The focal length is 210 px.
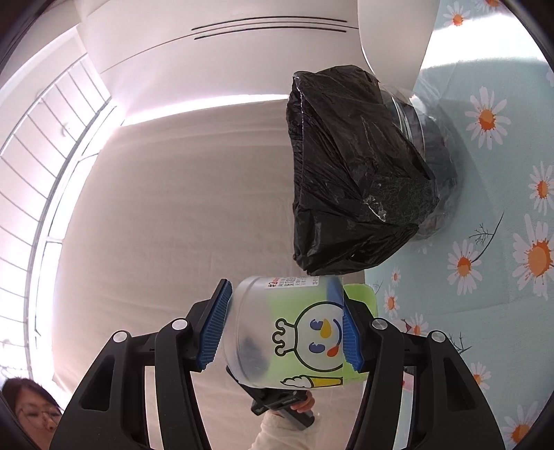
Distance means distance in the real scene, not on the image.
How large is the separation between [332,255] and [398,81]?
1.069 ft

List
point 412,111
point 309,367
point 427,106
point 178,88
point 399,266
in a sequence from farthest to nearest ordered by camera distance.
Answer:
point 178,88 → point 399,266 → point 427,106 → point 412,111 → point 309,367

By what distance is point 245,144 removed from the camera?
96.7cm

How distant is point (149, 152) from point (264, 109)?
715mm

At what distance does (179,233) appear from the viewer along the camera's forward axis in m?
0.819

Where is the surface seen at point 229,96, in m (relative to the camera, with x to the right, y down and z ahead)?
(-0.293, -0.844, 1.129)

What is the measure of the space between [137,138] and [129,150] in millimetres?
111

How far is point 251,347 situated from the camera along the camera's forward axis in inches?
3.74

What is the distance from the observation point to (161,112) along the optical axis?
119.4 centimetres

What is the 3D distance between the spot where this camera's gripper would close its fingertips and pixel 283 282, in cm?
2.6

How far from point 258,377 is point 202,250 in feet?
2.446

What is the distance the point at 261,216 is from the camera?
0.819m

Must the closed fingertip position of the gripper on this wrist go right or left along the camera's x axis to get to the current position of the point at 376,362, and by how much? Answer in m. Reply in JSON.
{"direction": "right", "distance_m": 0.030}

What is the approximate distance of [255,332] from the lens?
0.318 ft

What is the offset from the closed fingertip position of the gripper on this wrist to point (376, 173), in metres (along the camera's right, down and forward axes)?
(0.073, -0.078, 0.012)

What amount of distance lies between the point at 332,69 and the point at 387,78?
19.5 cm

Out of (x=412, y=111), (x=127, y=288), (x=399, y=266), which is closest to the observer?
(x=412, y=111)

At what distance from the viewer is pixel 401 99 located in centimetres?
15.6

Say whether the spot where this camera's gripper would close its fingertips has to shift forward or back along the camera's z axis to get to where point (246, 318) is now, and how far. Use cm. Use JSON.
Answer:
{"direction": "back", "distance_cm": 2.9}

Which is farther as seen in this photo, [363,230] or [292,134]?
[292,134]

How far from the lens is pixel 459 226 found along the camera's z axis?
17.5 centimetres

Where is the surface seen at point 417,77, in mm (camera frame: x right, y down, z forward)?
(217, -237, 209)

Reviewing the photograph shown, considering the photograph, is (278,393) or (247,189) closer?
(278,393)

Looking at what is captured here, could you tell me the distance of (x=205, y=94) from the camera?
3.603 ft

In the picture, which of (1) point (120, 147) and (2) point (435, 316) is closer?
(2) point (435, 316)

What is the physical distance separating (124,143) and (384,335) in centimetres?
163.9

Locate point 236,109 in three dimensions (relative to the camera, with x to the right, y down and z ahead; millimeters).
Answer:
(-234, -708, 1099)
